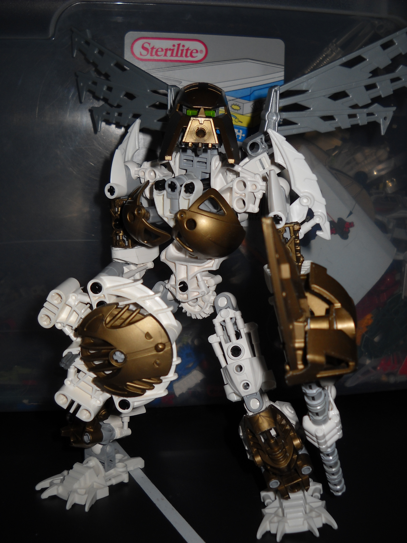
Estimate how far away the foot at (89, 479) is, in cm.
33.7
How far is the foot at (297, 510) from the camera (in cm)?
31.0
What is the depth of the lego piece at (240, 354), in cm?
27.8
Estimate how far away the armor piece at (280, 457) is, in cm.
28.6
